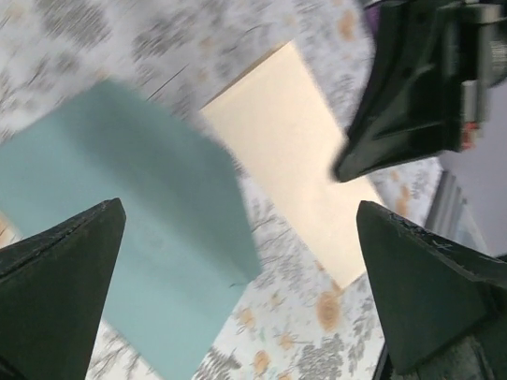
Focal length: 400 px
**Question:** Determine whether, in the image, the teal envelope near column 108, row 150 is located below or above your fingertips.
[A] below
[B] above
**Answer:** B

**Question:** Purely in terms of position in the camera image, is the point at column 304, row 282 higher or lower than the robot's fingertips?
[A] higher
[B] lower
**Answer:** B

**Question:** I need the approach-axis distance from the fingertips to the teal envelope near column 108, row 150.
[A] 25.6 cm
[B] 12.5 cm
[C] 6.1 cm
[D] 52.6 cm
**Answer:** B

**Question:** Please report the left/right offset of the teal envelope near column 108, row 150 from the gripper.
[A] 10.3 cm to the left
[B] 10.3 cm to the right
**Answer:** A

